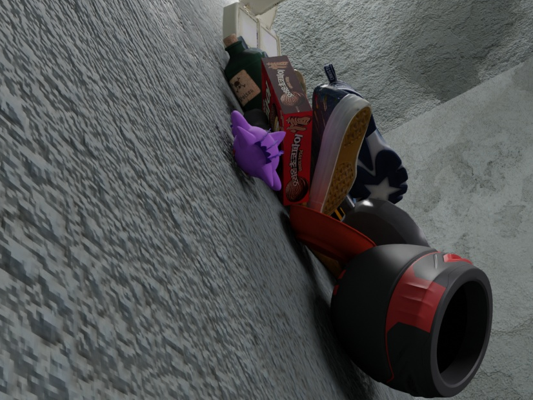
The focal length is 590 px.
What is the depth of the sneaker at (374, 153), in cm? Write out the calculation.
Opposite edges: (331, 63), (359, 201)
Actual size across the line of sight ≈ 24.1 cm
Size in the image = √((359 - 331)² + (201 - 63)²) = 141 px
Distance from the camera = focal length · actual size / size in the image = 590 · 24.1 / 141 = 100.8 cm
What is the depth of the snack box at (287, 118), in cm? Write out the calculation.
Opposite edges: (275, 56), (306, 202)
Actual size across the line of sight ≈ 20.3 cm
Size in the image = √((306 - 275)² + (202 - 56)²) = 149 px
Distance from the camera = focal length · actual size / size in the image = 590 · 20.3 / 149 = 80.4 cm
